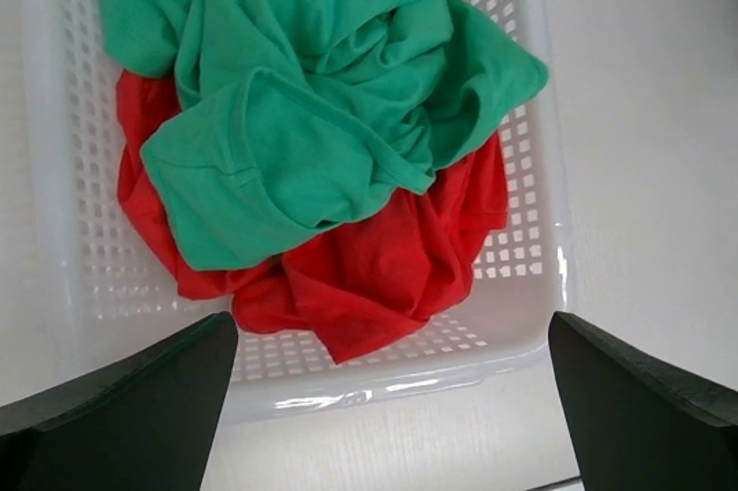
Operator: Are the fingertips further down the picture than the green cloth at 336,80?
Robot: Yes.
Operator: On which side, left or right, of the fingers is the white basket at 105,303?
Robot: Left.
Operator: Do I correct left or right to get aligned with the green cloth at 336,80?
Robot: Left.
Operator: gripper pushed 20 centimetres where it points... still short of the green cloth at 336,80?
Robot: No.
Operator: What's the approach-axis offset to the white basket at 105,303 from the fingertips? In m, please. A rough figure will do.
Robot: 0.08 metres.
